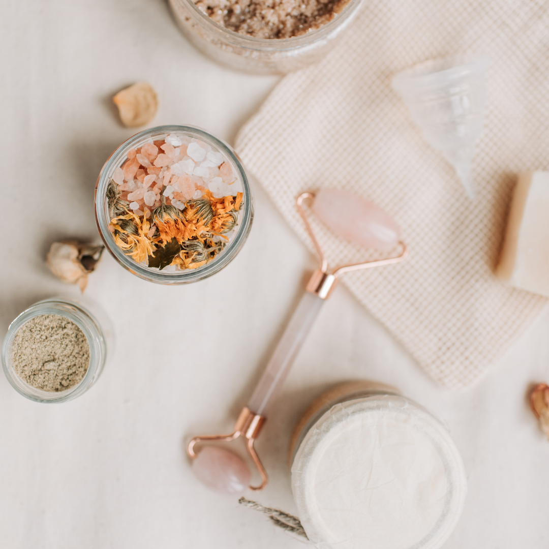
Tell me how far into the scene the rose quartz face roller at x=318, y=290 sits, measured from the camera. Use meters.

0.266 m

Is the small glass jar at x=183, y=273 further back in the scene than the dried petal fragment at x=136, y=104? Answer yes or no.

no

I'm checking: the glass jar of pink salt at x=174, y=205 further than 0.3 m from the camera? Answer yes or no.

no

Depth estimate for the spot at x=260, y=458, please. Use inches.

11.0 in

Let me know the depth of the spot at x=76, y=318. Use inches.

9.7 in

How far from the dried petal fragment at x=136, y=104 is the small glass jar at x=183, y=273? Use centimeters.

9.4 cm

